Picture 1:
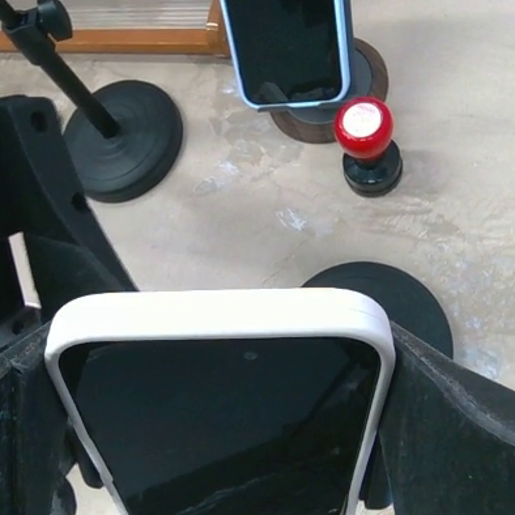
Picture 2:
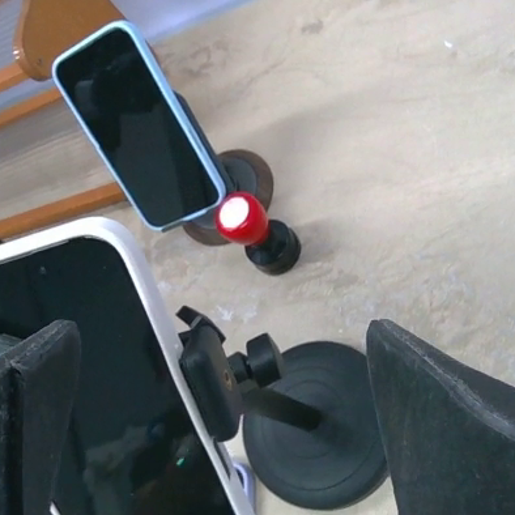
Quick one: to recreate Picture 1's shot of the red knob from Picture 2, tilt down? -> yes
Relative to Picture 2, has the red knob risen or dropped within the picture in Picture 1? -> risen
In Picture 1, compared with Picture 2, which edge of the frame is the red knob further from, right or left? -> left
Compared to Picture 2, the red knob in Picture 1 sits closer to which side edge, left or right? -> right
